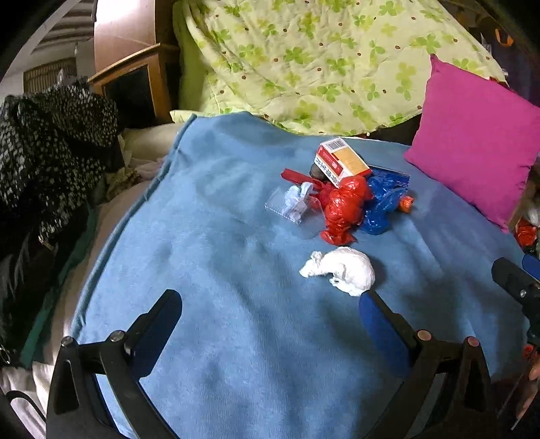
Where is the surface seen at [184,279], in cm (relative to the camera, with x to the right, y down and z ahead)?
(-10.3, 5.8, 23.1)

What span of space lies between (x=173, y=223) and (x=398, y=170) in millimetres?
520

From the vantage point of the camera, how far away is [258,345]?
0.572ft

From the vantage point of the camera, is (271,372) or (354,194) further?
(354,194)

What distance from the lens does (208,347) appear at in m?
0.173

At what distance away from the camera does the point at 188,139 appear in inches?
20.23

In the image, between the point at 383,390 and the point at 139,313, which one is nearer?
the point at 383,390

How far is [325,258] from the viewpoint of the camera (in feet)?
0.673

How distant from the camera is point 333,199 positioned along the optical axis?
0.253m

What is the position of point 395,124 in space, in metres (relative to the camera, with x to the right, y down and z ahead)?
(0.537, -0.457, 0.673)

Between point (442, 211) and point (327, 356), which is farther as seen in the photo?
point (442, 211)

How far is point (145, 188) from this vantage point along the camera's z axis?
0.431 m

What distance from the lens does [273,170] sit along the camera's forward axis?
0.432 meters

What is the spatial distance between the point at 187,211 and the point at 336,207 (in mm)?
238

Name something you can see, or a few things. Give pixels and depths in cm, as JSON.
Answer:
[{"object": "small orange wad", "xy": [407, 203], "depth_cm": 28.8}, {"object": "crumpled blue bag", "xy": [381, 206], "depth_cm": 25.2}, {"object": "red-and-orange carton", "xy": [341, 160], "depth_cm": 27.5}, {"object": "crumpled red plastic bag", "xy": [344, 209], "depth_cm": 24.6}, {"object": "blue blanket", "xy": [203, 270], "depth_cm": 24.1}, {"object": "white crumpled tissue", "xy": [341, 270], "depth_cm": 18.9}]

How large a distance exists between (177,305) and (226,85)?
3.167ft

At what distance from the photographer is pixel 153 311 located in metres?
0.078

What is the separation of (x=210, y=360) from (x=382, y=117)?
98.4 cm
